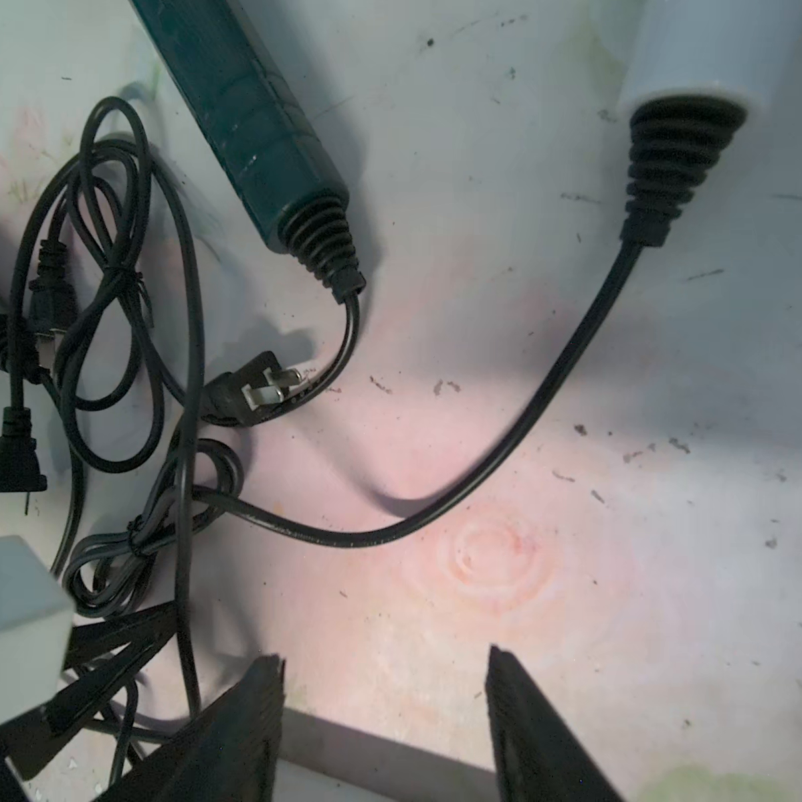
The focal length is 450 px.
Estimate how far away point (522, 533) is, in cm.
15.1
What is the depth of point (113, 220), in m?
0.215
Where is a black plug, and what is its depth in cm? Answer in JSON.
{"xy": [51, 307], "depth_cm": 22.0}
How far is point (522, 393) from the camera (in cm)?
14.7
